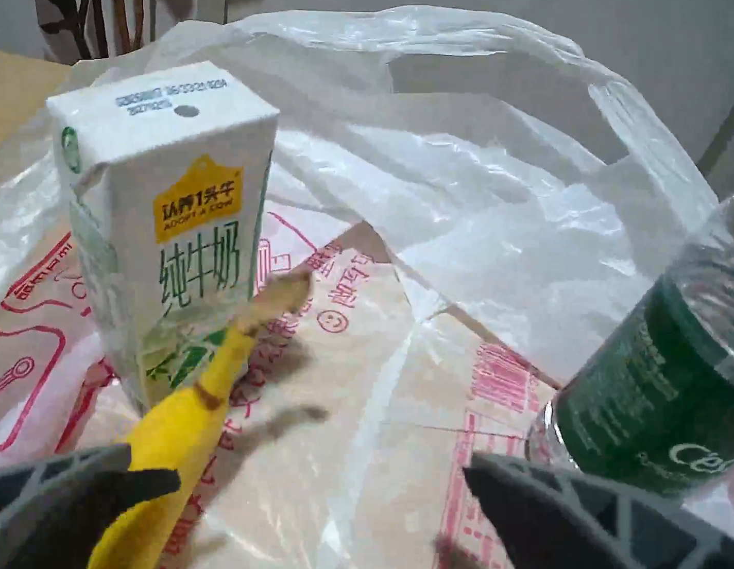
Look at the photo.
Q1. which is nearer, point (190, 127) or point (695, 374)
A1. point (190, 127)

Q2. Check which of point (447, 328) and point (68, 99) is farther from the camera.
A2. point (447, 328)

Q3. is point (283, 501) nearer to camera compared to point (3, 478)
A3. no

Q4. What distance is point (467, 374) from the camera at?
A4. about 23.5 centimeters

